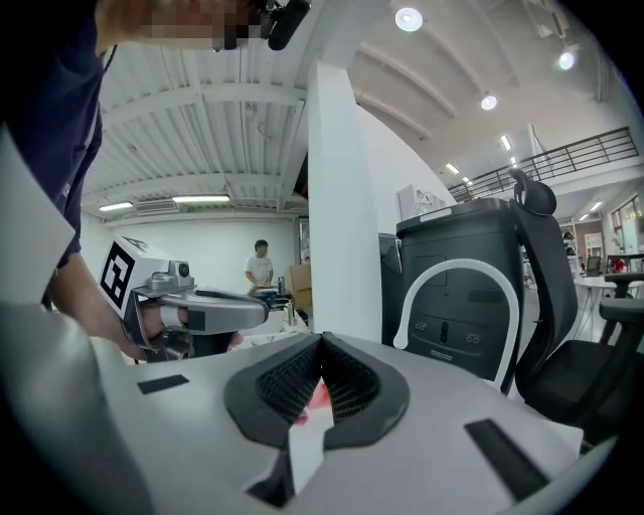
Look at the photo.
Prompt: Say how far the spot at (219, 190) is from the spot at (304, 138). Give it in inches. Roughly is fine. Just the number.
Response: 81

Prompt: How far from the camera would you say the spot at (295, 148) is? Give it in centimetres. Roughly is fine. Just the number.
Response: 167

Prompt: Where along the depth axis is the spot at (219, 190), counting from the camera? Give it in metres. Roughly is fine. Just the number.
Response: 2.49

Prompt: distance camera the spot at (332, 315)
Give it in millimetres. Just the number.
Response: 524

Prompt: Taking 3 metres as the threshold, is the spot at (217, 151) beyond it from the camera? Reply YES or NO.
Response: NO

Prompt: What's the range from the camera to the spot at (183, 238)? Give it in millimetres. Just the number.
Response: 3138

